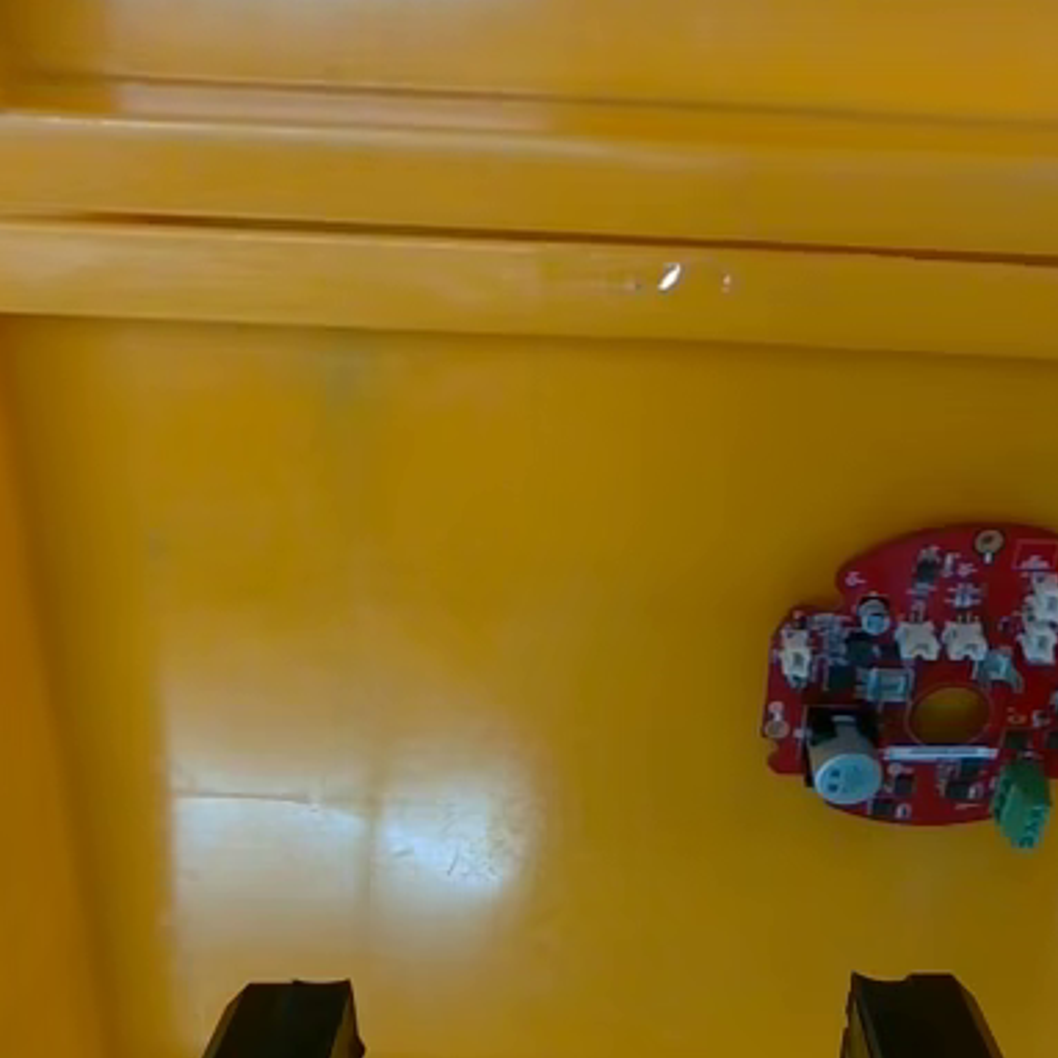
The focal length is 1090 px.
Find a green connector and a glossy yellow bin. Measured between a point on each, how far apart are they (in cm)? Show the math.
Green connector: pixel (1023, 794), depth ≈ 26.7 cm
Glossy yellow bin: pixel (429, 255), depth ≈ 17.3 cm
Difference in the image plane ≈ 17.2 cm
Depth difference = 26.7 − 17.3 = 9.4 cm
Distance = √(difference in the image plane² + depth difference²) = √(17.2² + 9.4²) = 19.6 cm
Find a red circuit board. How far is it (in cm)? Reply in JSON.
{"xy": [1006, 617], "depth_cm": 24.9}
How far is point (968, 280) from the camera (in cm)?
17.4
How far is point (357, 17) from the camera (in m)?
0.219
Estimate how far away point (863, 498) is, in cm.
25.3
